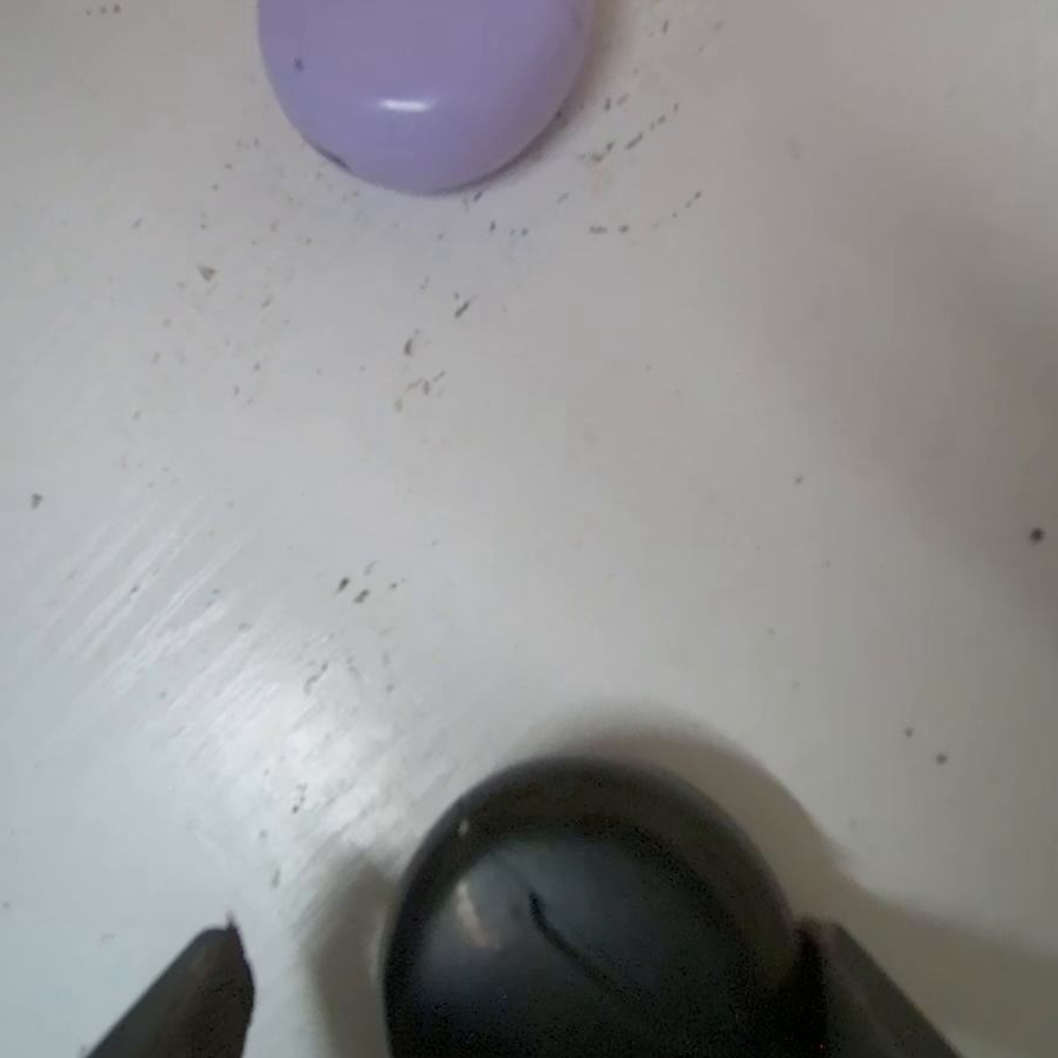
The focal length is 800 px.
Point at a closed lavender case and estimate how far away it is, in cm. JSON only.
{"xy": [425, 2], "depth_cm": 10.8}
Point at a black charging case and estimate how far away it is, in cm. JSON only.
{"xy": [588, 1012], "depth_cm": 8.6}
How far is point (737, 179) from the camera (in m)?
0.12
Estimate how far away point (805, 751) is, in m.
0.10
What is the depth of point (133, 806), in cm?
11.8
